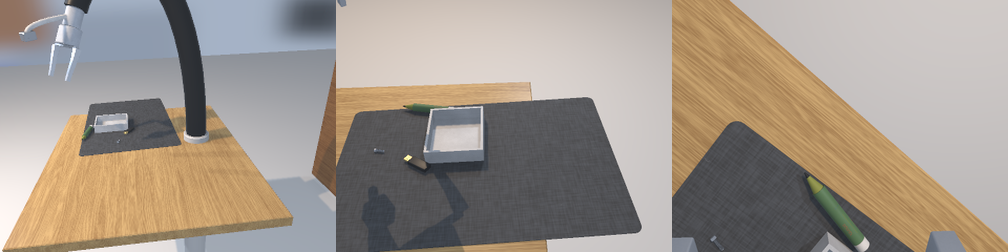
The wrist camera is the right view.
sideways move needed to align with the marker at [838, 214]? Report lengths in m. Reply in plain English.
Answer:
The horizontal offset in the image from the tool tip to the marker at [838, 214] is 0.030 m to the right.
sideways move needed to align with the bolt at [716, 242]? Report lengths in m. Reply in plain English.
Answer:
The horizontal offset in the image from the tool tip to the bolt at [716, 242] is 0.110 m to the left.
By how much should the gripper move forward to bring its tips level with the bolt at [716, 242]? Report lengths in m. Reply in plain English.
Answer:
Along where the gripper points, the separation between its tips and the bolt at [716, 242] is 0.157 m.
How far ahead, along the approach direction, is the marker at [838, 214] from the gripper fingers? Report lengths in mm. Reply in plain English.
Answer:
The approach-axis offset between the TCP and the marker at [838, 214] is 163 mm.
